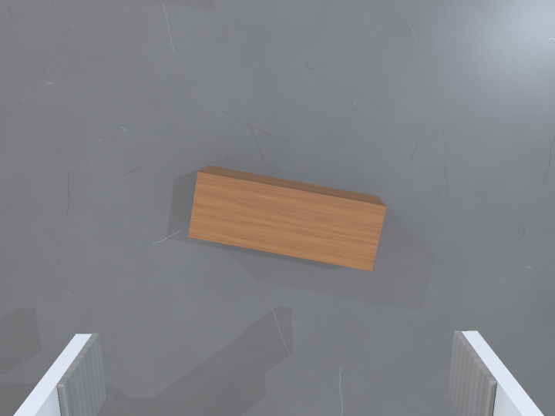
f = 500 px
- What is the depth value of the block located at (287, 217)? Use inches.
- The estimated depth of the block located at (287, 217) from the camera is 8.0 inches.
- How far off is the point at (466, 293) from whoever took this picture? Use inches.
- The distance between the camera and the point at (466, 293) comes out to 9.0 inches.
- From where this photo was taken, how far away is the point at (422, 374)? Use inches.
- Judging by eye, the point at (422, 374) is 9.4 inches from the camera.
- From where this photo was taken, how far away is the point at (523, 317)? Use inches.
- The z-distance from the camera to the point at (523, 317) is 9.1 inches.
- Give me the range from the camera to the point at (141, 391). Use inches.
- The point at (141, 391) is at a depth of 9.8 inches.
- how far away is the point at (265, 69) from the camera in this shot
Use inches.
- From where the picture was taken, the point at (265, 69) is about 8.5 inches away.
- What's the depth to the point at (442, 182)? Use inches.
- The z-distance from the camera to the point at (442, 182) is 8.7 inches.
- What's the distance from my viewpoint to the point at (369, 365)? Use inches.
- Relative to the camera, the point at (369, 365) sits at a depth of 9.4 inches.
